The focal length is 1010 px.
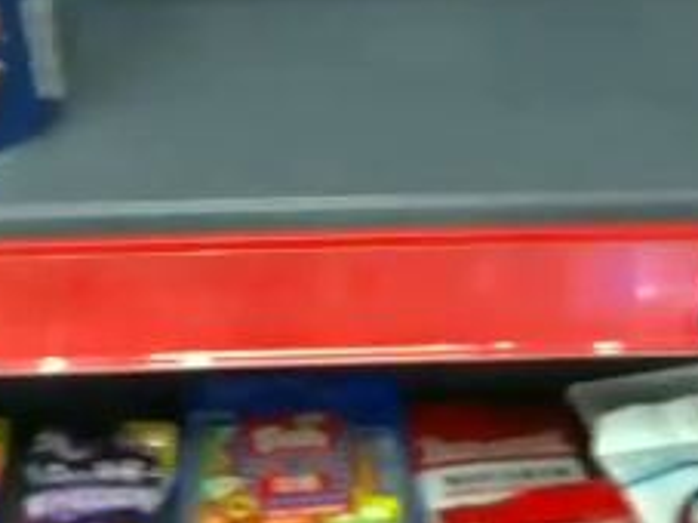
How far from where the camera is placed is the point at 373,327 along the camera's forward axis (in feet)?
1.014

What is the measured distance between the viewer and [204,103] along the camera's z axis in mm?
350

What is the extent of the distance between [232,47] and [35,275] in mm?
131

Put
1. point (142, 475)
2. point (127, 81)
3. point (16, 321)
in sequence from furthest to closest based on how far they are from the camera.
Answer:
point (142, 475) > point (127, 81) > point (16, 321)

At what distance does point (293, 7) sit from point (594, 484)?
427 millimetres

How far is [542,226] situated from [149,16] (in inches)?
7.19

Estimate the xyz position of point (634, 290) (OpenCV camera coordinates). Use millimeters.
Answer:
(85, 9, 313)

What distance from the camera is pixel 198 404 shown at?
73.3 cm

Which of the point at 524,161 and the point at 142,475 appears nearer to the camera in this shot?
the point at 524,161

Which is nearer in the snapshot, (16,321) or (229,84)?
(16,321)

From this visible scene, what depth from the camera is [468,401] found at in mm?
793

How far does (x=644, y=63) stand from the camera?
1.260ft

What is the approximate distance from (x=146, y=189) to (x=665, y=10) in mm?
226

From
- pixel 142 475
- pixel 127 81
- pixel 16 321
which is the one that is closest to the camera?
pixel 16 321

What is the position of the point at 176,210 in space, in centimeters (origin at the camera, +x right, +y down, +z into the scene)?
(-5.2, -1.5, 30.2)

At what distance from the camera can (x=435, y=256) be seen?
30.5 cm

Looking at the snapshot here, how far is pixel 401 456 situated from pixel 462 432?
0.202 ft

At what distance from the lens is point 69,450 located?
72.3cm

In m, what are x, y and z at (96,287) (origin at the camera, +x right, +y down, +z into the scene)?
(-0.075, 0.008, 0.297)

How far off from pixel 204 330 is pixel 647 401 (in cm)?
49.9

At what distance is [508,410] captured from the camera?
0.783 m

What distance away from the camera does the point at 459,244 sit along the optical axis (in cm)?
30.6
